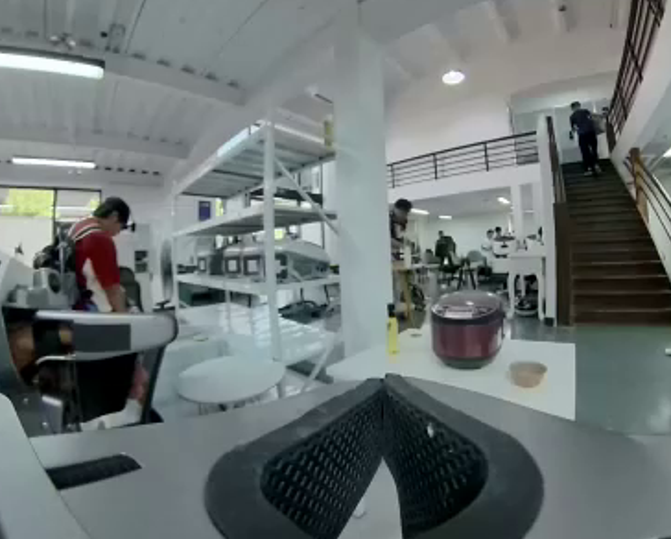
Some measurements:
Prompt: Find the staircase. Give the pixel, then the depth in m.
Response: column 607, row 255, 2.53 meters

